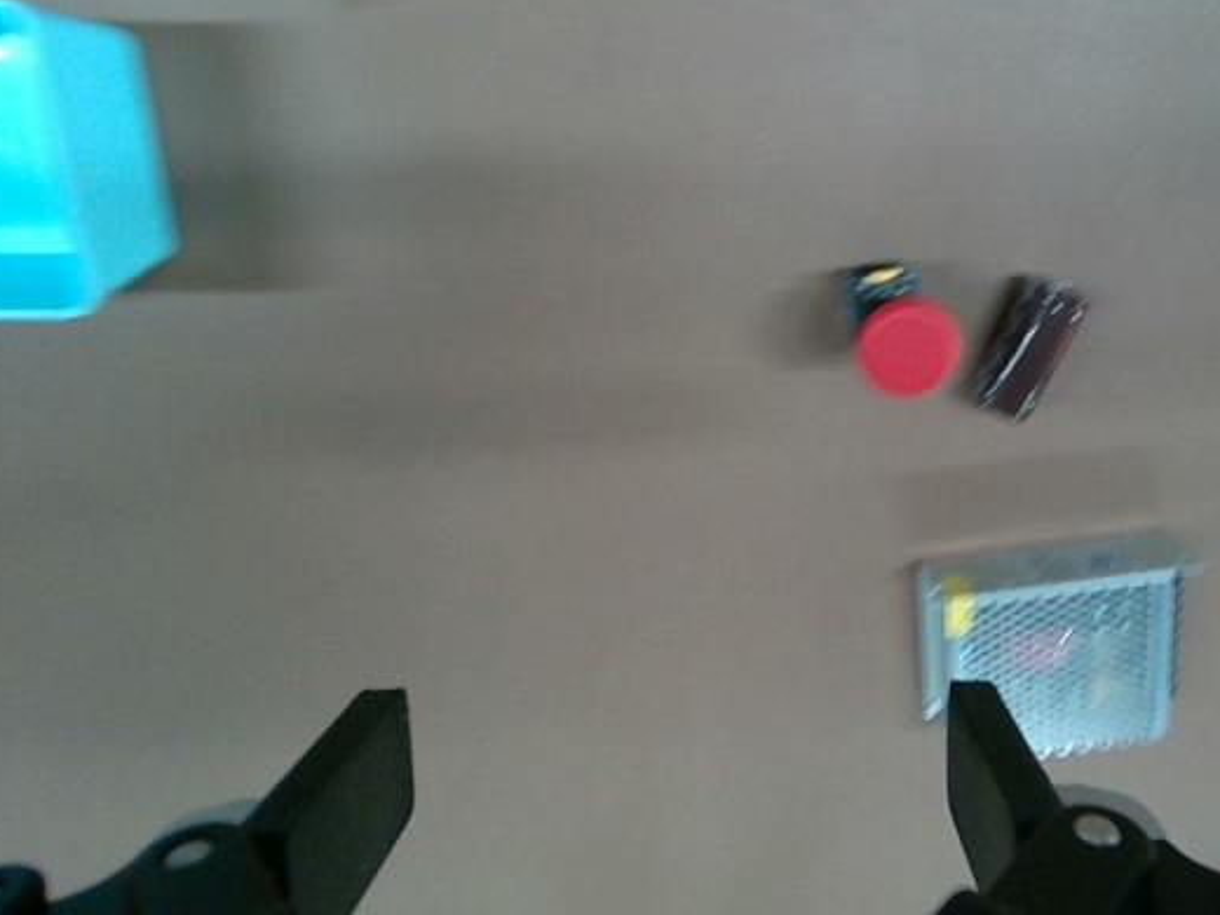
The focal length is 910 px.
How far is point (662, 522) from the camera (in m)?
0.444
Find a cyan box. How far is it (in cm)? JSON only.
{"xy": [66, 167], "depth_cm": 31.5}
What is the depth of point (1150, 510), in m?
0.457
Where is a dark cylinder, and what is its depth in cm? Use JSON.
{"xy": [1033, 346], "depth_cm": 40.1}
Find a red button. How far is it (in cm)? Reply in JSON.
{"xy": [904, 341], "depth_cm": 34.2}
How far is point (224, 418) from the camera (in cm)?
41.5
